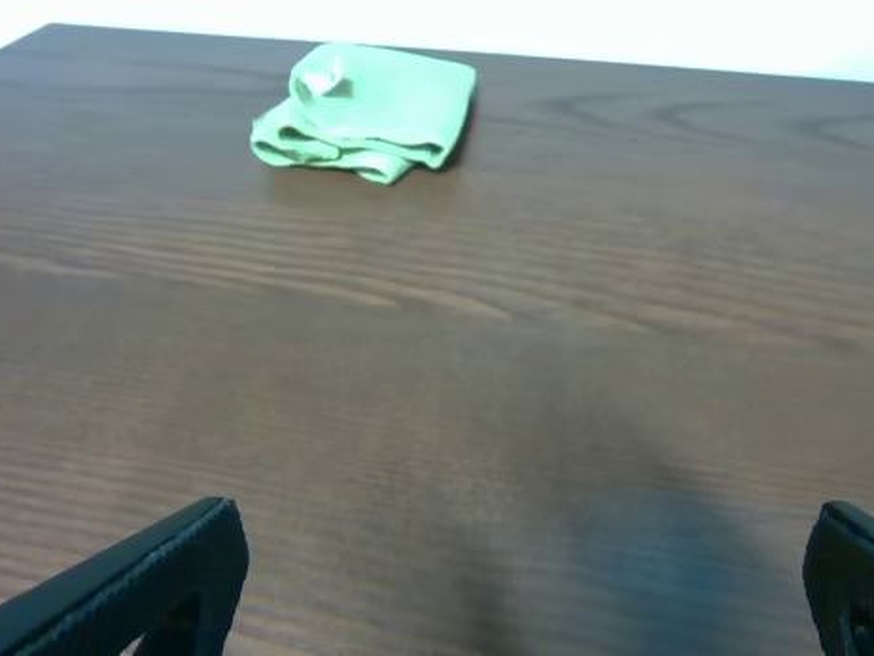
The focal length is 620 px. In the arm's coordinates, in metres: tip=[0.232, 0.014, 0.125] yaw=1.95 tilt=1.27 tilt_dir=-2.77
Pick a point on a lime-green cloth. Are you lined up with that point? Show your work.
Lime-green cloth: at (371, 114)
Spot straight below the gripper: below the image
Gap right in the image ≈ -0.100 m
Gap up in the image ≈ 0.359 m
Image right, in the arm's axes = (cos(yaw), sin(yaw)) = (cos(1.95), sin(1.95)) = (-0.370, 0.929)
Image up, in the arm's axes = (-sin(yaw), cos(yaw)) = (-0.929, -0.370)
Move = gap right × image right + gap up × image up = -0.100 × (-0.370, 0.929) + 0.359 × (-0.929, -0.370) = (-0.297, -0.226) m
Goal = tip + move = (0.232, 0.014) + (-0.297, -0.226) = (-0.065, -0.212) m
Length of the move = √((-0.297)² + (-0.226)²) = 0.373 m
Lined up (within 0.02 m)? 0.373 ≥ 0.02, so no
